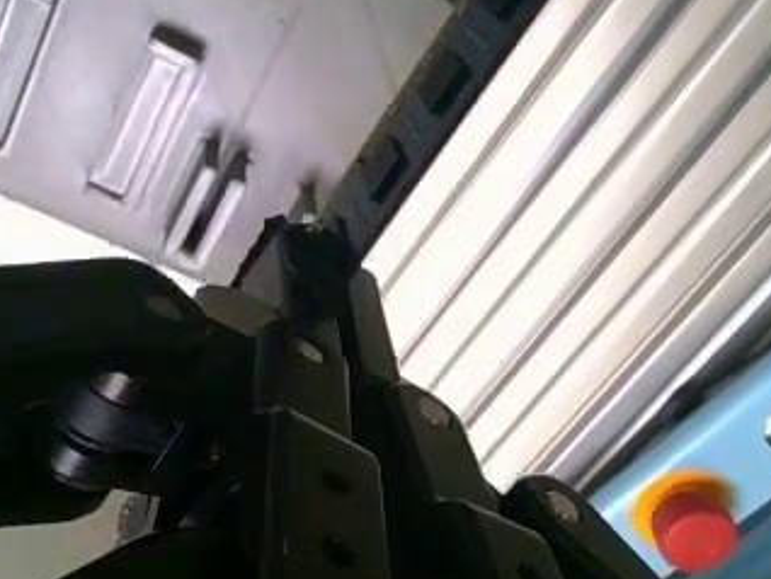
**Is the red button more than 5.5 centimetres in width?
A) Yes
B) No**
B)

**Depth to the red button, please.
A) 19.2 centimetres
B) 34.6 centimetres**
B)

